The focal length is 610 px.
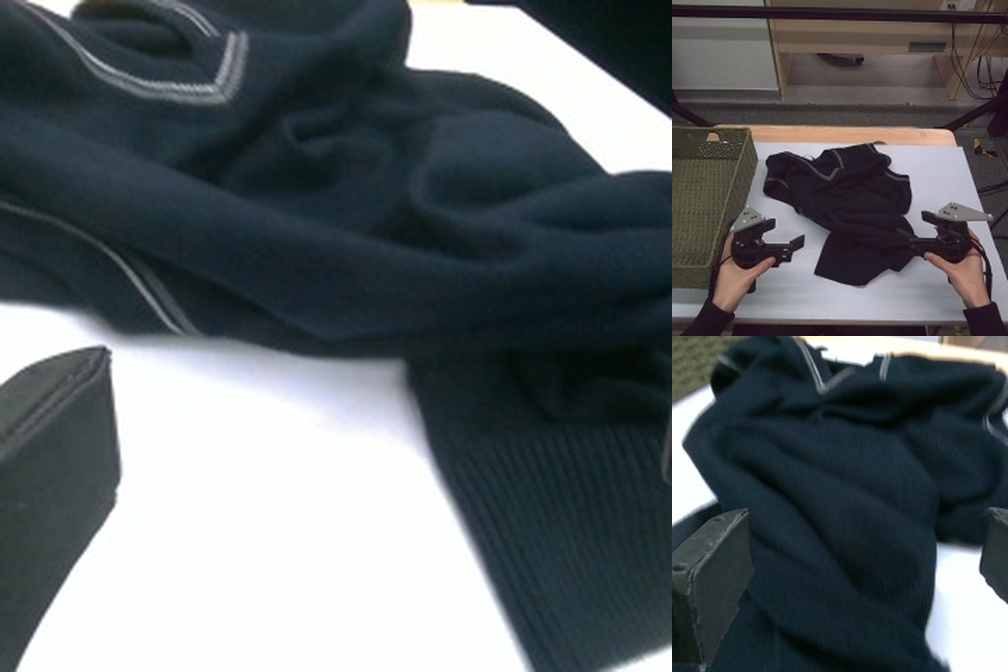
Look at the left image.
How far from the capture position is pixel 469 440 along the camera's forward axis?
0.207 metres

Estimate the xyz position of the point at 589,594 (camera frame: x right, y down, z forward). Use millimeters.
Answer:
(77, 78, 183)

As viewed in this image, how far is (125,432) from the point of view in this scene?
181 millimetres

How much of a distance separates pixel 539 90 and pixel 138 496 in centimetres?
41.9

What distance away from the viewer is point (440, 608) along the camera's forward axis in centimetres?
17.4

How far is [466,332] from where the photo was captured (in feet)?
0.696

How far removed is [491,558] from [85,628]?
115 mm

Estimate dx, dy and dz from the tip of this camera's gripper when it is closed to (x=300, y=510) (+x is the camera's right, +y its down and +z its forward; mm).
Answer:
(-19, 45, 67)

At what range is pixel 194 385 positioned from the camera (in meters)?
0.199

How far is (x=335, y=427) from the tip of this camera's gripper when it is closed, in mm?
94

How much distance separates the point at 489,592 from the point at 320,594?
0.171 feet

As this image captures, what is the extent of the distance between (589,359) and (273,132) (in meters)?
0.162

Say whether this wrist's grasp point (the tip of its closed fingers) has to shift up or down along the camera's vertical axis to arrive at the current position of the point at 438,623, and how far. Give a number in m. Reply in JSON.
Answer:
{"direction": "down", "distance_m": 0.073}

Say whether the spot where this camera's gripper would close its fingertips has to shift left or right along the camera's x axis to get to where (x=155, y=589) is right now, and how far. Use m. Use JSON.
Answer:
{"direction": "left", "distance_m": 0.055}

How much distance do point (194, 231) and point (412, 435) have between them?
101 millimetres

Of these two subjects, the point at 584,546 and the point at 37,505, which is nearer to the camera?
the point at 37,505

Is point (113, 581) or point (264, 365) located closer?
point (113, 581)

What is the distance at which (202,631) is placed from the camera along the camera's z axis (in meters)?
0.152

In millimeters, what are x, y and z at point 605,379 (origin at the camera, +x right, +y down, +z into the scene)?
(99, 16, 224)

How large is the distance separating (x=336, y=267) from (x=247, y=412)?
56mm

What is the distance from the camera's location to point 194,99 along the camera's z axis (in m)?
0.258

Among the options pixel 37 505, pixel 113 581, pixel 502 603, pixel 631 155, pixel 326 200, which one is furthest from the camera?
pixel 631 155

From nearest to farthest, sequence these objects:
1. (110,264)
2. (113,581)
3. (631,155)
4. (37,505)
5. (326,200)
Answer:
1. (37,505)
2. (113,581)
3. (110,264)
4. (326,200)
5. (631,155)

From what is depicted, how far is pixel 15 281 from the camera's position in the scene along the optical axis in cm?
20.3

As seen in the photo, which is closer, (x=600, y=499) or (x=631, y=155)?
(x=600, y=499)

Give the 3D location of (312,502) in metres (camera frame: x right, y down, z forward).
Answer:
(-0.007, 0.050, 0.184)

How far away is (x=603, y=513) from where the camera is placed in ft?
0.651
